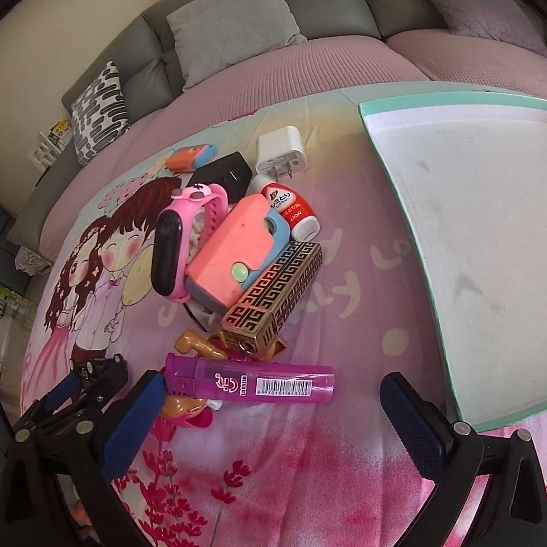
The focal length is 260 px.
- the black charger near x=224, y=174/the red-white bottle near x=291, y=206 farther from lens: The black charger.
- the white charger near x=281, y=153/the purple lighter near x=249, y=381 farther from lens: The white charger.
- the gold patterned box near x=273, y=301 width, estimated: 2.4 cm.
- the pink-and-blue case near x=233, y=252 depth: 13.1 cm.
